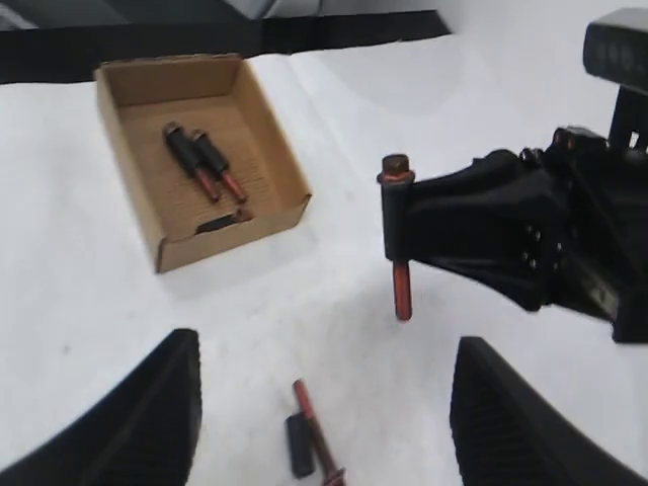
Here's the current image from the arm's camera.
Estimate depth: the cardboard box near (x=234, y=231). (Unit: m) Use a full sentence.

The distance from the camera to the cardboard box near (x=234, y=231) is 0.404 meters.

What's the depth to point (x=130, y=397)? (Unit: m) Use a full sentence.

The camera is separated from point (x=130, y=397) by 0.095 meters.

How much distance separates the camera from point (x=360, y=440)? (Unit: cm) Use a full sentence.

Looking through the camera, point (x=360, y=440) is about 37.8 centimeters away.

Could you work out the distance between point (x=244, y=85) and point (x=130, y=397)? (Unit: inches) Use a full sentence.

Taking depth into account, point (x=244, y=85) and point (x=130, y=397) are 16.4 inches apart.

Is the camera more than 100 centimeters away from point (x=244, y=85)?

No

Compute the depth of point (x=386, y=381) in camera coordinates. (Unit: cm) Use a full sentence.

The estimated depth of point (x=386, y=381) from the camera is 41.3 centimeters.

